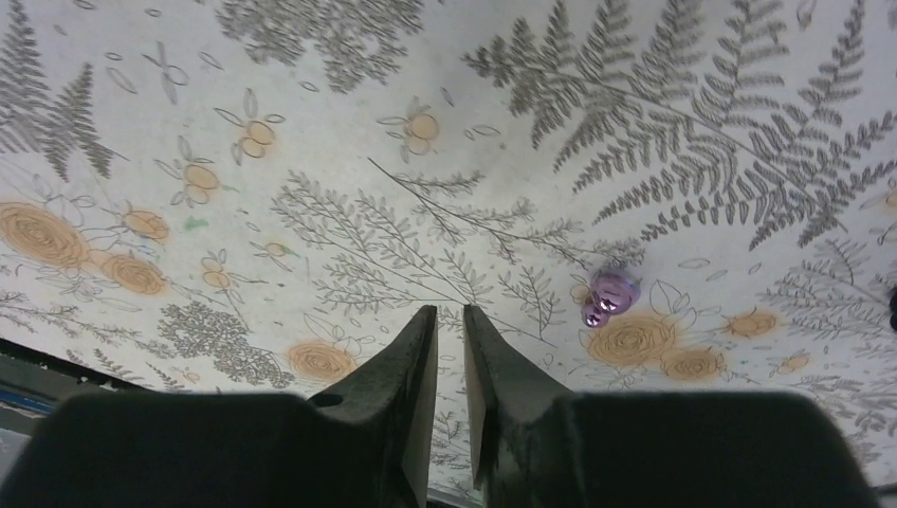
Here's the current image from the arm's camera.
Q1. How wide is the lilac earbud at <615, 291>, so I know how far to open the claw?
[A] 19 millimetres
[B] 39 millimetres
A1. [A] 19 millimetres

